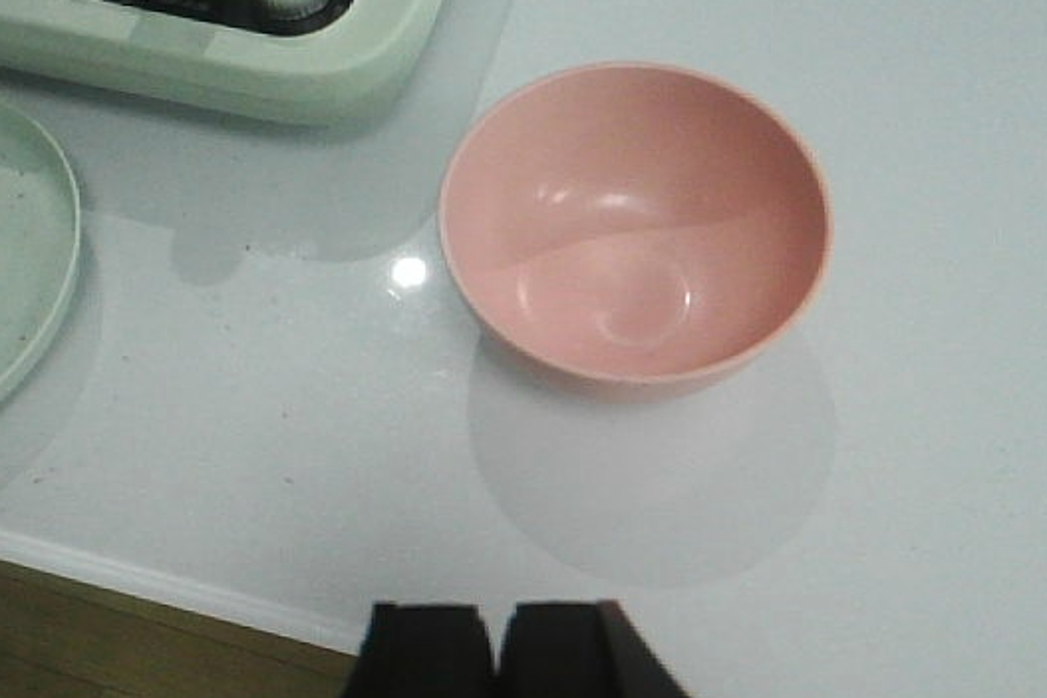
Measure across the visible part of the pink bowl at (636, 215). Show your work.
Real size: about 13.1 cm
Opposite edges: (442, 226), (829, 226)
Size in pixels = 829 - 442 = 387 px
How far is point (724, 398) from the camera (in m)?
0.368
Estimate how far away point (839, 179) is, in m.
0.410
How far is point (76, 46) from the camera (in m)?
0.385
